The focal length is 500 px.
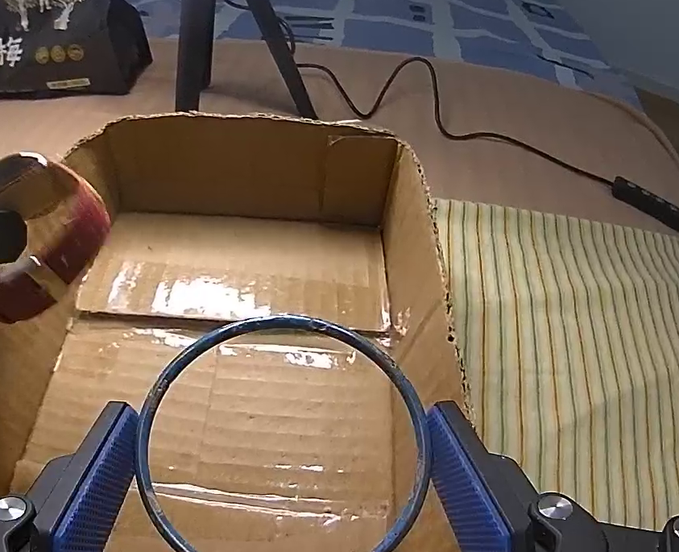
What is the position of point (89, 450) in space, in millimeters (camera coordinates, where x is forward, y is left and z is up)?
(83, 48, -34)

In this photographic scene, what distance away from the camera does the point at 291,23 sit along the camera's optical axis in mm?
556

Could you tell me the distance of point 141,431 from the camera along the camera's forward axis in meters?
0.103

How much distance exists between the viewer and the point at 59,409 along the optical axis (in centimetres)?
18.3

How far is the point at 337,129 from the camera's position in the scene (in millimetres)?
237

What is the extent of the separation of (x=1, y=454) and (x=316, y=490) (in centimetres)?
12.6

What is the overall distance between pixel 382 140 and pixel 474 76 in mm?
277

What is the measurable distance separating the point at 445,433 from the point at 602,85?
1.917ft

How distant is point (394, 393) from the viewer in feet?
0.669

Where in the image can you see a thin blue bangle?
[170, 377]

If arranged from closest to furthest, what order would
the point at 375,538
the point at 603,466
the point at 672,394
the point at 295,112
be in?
the point at 375,538
the point at 603,466
the point at 672,394
the point at 295,112

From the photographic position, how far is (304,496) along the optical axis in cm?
17.2

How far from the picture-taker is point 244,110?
14.76 inches

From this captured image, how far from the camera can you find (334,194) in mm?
262

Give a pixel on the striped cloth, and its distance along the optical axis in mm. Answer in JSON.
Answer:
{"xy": [598, 324], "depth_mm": 243}

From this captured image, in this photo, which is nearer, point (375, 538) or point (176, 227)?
point (375, 538)

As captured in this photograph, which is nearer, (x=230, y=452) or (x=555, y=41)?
(x=230, y=452)

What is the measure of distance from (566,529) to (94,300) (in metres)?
0.220

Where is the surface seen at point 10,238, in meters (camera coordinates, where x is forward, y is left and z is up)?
(0.124, 0.097, 0.012)
